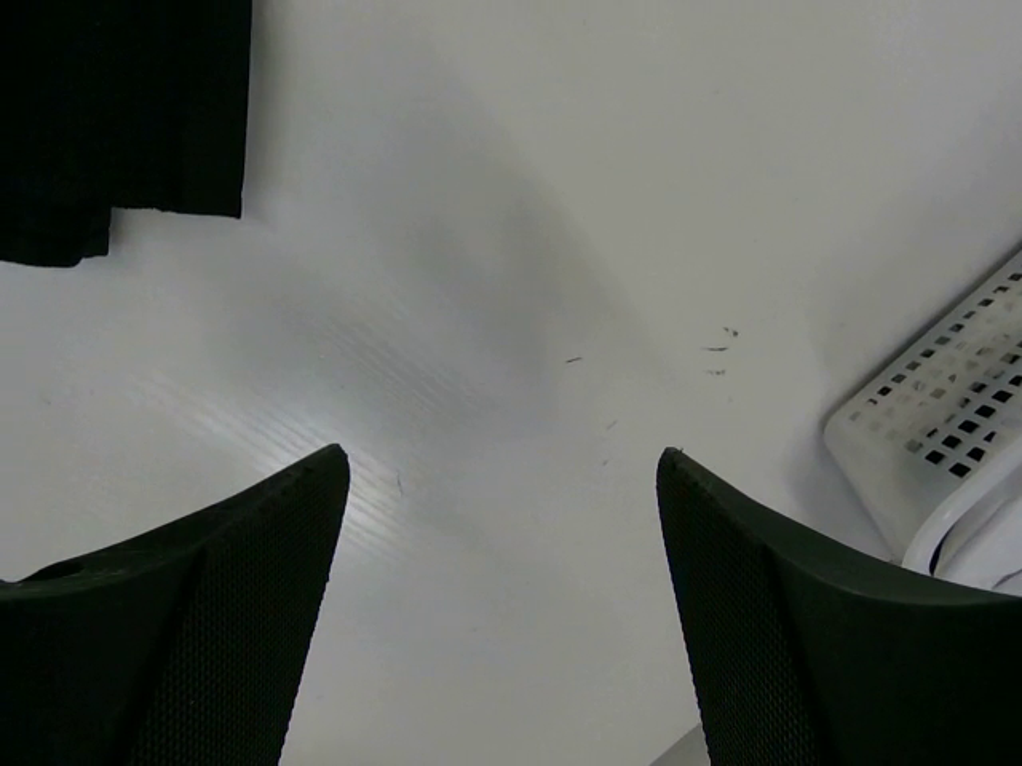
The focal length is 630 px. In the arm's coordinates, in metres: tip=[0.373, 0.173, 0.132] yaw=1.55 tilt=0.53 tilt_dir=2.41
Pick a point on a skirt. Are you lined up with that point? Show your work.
Skirt: pixel (120, 128)
Where the gripper would land: (405, 297)
Error right in the image ≈ -0.080 m
Error up in the image ≈ 0.067 m
Image right, in the arm's axes = (cos(yaw), sin(yaw)) = (cos(1.55), sin(1.55)) = (0.021, 1.000)
Image up, in the arm's axes = (-sin(yaw), cos(yaw)) = (-1.000, 0.021)
Move = error right × image right + error up × image up = -0.080 × (0.021, 1.000) + 0.067 × (-1.000, 0.021) = (-0.069, -0.079) m
New position = tip + move = (0.373, 0.173) + (-0.069, -0.079) = (0.304, 0.094) m
Length of the move = √((-0.069)² + (-0.079)²) = 0.105 m
Lined up (within 0.02 m)? 0.105 ≥ 0.02, so no
